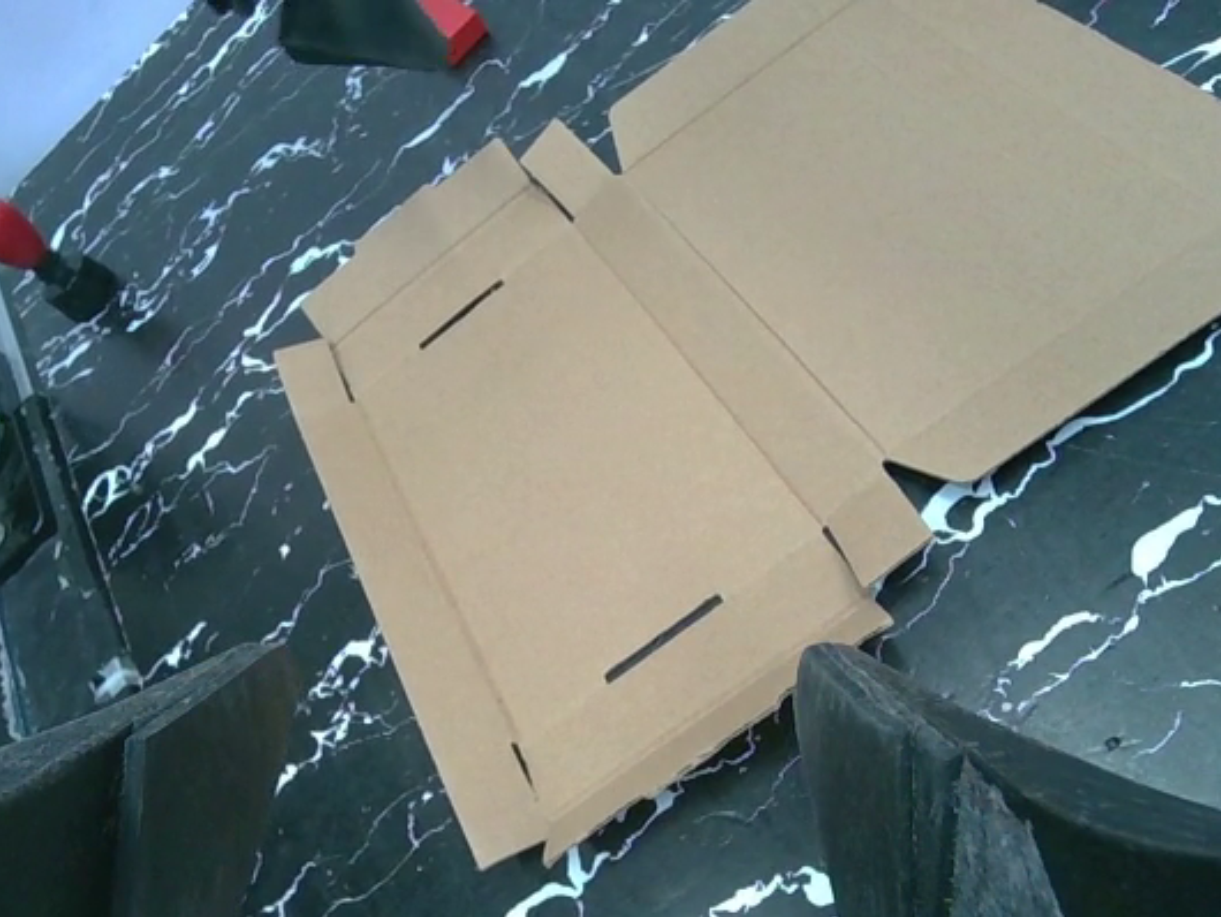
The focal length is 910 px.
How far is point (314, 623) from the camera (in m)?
0.392
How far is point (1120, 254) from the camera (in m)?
0.294
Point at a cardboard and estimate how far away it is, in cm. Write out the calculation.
Position in the image: (602, 404)
Edges: (376, 608), (1140, 61)
Apparent span = √((1140 - 376)² + (608 - 61)²) = 940 px
True span ≈ 34.3 cm
Depth = focal length × true span / apparent span = 910 × 34.3 / 940 = 33.2 cm
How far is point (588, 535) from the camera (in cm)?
34.5
